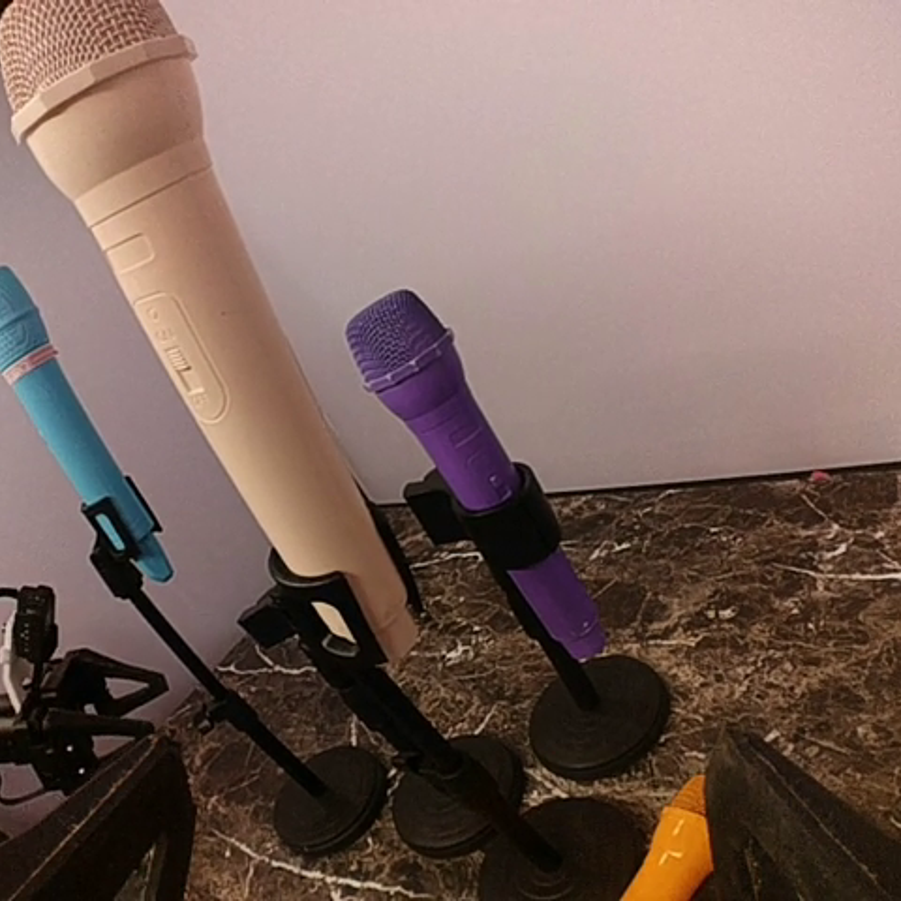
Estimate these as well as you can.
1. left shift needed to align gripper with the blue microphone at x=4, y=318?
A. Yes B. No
A
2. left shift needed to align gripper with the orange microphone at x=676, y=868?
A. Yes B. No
B
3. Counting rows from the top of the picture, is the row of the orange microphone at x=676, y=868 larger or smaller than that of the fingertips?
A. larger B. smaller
A
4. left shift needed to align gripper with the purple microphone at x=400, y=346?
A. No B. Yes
B
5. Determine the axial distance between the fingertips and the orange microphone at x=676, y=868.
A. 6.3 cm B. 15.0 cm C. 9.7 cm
C
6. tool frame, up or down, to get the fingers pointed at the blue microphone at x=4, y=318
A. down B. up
B
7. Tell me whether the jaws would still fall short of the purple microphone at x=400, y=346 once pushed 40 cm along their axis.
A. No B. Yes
A
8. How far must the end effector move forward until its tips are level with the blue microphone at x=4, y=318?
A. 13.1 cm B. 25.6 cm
B
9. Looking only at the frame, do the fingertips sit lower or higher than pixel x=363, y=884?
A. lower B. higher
B
